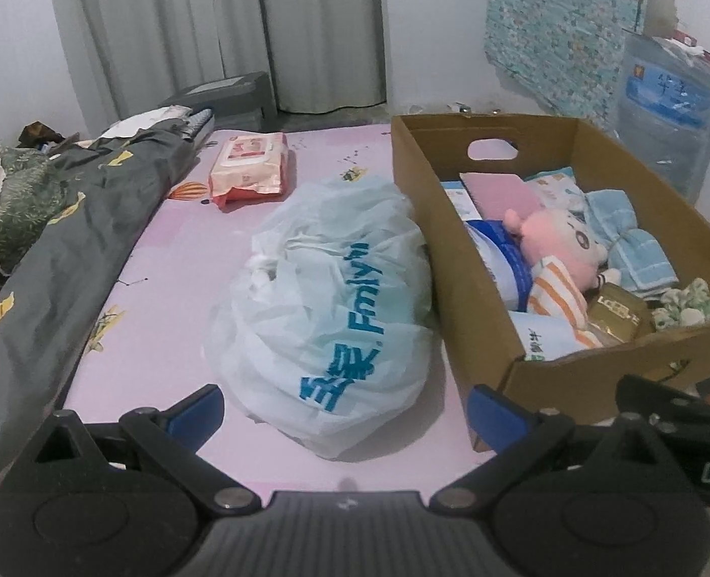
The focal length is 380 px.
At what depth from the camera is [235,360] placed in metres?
0.26

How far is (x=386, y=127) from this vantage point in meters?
0.73

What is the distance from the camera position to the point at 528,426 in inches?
3.65

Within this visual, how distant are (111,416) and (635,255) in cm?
55.9

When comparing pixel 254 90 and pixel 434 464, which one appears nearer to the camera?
pixel 434 464

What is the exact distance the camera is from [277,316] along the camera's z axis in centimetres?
24.2

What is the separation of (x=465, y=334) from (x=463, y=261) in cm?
5.2

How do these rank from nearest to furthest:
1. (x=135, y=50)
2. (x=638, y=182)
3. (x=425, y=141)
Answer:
1. (x=638, y=182)
2. (x=425, y=141)
3. (x=135, y=50)

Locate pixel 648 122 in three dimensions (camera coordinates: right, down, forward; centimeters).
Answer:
(64.8, -37.0, 57.8)

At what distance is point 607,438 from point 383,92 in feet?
8.41

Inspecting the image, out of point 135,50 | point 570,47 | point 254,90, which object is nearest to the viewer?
point 570,47

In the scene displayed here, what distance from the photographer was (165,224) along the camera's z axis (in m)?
0.50

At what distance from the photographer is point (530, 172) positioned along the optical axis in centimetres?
49.9

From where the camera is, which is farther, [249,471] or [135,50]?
[135,50]

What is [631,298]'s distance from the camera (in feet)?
1.01

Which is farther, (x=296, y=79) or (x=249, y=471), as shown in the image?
(x=296, y=79)

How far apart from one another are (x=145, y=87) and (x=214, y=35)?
645mm

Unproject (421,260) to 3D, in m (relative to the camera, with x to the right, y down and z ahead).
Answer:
(0.054, -0.023, 0.299)

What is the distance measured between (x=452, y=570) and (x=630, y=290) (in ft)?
1.31

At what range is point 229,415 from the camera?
0.29m

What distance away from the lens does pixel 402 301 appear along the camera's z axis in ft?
0.85

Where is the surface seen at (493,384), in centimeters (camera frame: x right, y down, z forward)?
(8.2, 5.6, 20.6)

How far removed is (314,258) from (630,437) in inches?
8.97
